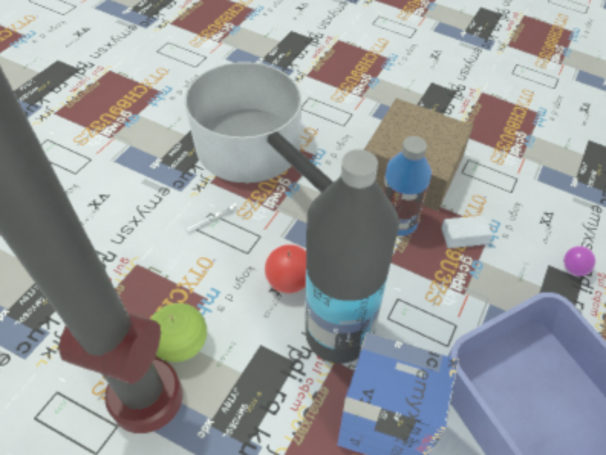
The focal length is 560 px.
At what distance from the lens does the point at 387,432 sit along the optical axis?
0.541m

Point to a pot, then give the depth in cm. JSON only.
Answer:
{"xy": [248, 114], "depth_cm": 94.8}

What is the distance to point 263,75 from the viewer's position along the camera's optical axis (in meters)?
0.897

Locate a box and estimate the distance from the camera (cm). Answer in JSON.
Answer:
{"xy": [397, 402], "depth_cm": 50.1}

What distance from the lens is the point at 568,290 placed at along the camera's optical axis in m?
0.743

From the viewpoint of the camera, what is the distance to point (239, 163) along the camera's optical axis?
0.826 metres

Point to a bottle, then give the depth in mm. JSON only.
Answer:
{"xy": [407, 183], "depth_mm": 712}

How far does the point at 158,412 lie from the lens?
61.6cm

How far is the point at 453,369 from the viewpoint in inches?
20.44

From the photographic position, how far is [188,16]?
1.123m

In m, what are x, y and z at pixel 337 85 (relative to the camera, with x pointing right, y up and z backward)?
(0.064, 0.257, -1.004)

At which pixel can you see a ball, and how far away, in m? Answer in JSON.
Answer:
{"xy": [579, 261], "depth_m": 0.728}

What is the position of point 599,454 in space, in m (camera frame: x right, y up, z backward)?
(0.342, -0.262, -0.608)

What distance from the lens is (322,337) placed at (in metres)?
0.642

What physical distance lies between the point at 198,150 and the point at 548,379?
588 mm

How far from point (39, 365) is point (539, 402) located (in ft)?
1.957
